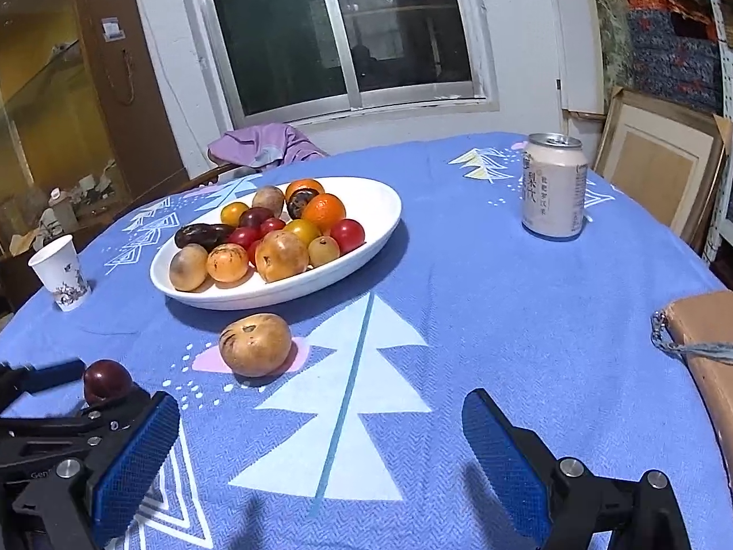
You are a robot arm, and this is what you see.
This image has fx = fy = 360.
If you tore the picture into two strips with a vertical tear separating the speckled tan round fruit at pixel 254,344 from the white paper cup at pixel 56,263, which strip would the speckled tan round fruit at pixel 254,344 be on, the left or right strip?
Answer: right
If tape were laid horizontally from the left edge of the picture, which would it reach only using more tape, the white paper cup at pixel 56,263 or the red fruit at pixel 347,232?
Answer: the red fruit
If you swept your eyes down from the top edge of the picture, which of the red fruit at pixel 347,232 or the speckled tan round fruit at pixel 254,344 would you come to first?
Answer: the red fruit
